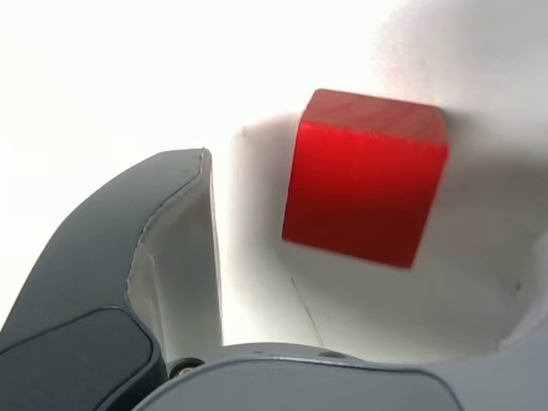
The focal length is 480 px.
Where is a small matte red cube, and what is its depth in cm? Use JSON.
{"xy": [370, 154], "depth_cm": 13.0}
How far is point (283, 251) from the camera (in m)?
0.202
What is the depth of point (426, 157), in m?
0.125
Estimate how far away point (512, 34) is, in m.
0.143
